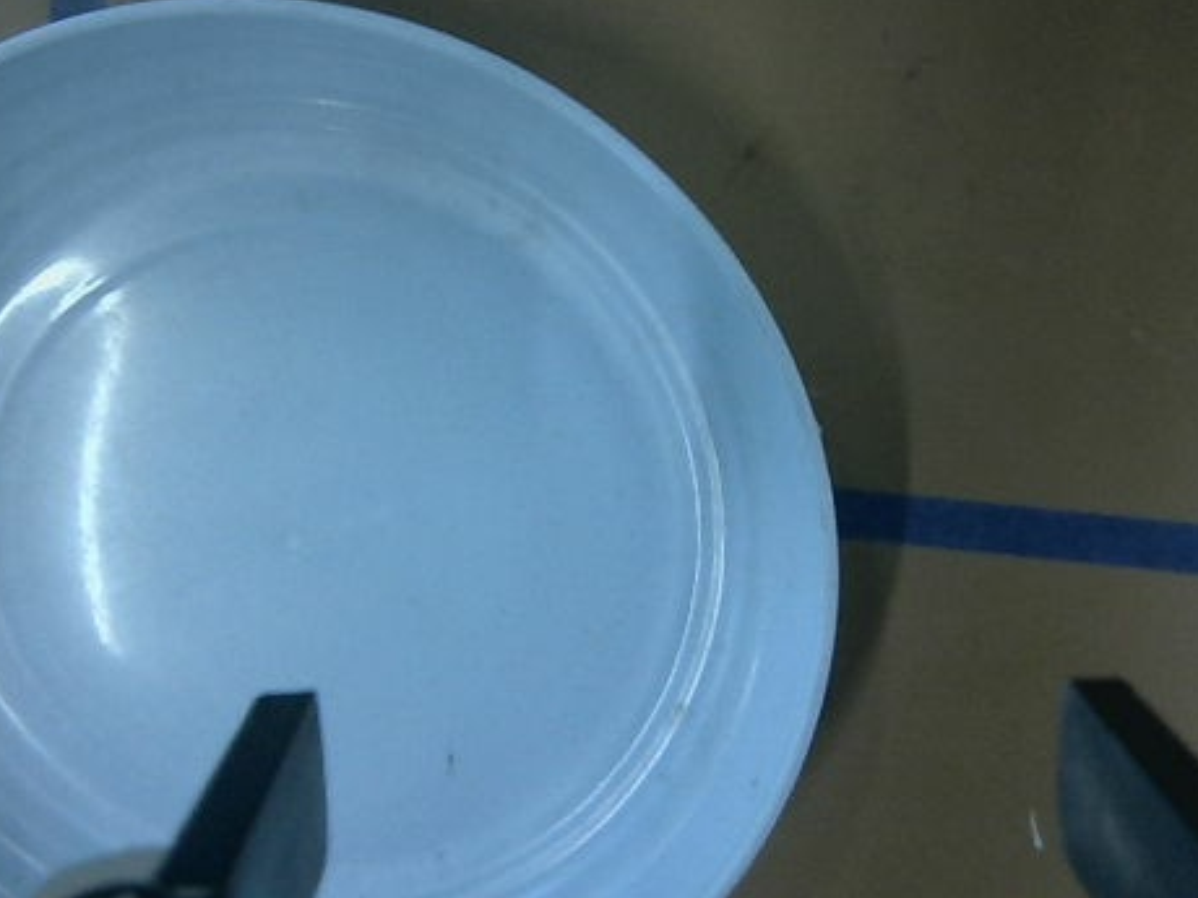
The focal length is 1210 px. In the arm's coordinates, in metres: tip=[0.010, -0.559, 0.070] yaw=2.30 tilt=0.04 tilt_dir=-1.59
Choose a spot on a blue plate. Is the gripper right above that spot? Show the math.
Blue plate: at (227, 352)
Where the gripper would land: (668, 557)
Error right in the image ≈ -0.079 m
Error up in the image ≈ 0.040 m
Image right, in the arm's axes = (cos(yaw), sin(yaw)) = (cos(2.30), sin(2.30)) = (-0.666, 0.746)
Image up, in the arm's axes = (-sin(yaw), cos(yaw)) = (-0.746, -0.666)
Move = error right × image right + error up × image up = -0.079 × (-0.666, 0.746) + 0.040 × (-0.746, -0.666) = (0.023, -0.086) m
Target = tip + move = (0.010, -0.559) + (0.023, -0.086) = (0.033, -0.645) m
Distance to move = √(0.023² + (-0.086)²) = 0.089 m
Lined up (within 0.02 m)? 0.089 ≥ 0.02, so no
